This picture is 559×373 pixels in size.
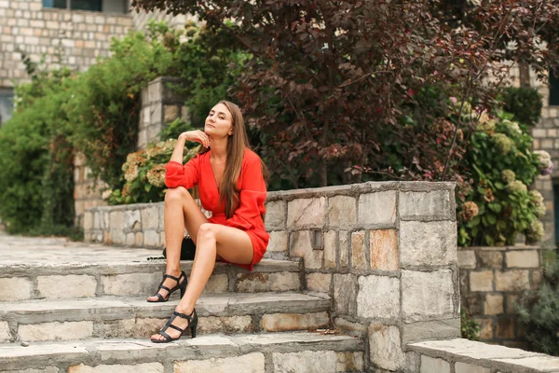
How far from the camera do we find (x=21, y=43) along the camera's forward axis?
55.2 ft

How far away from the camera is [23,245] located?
8500 mm

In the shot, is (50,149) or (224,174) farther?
(50,149)

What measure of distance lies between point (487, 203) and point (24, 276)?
491cm

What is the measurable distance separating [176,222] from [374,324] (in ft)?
4.14

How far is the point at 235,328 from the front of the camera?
436cm

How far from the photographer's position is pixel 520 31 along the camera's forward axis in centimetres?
629

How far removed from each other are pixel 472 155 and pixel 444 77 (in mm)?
2040

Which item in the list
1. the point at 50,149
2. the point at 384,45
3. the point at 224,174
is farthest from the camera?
the point at 50,149

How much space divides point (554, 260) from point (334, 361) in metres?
4.68

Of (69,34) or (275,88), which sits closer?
(275,88)

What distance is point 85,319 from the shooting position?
407 cm

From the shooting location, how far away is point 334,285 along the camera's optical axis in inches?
182

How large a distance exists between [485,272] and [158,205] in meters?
3.33

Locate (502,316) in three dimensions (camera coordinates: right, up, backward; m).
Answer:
(2.27, -1.32, -7.73)

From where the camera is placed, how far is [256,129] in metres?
6.87

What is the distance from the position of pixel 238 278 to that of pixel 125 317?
0.88 metres

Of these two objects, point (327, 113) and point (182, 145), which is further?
point (327, 113)

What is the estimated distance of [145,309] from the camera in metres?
4.15

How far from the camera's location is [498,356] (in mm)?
3467

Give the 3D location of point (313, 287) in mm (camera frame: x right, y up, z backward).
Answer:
(217, -645, -4859)

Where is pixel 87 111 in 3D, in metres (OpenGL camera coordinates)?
(-2.34, 0.91, -9.27)

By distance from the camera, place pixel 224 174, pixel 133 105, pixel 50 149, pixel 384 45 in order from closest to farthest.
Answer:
1. pixel 224 174
2. pixel 384 45
3. pixel 133 105
4. pixel 50 149
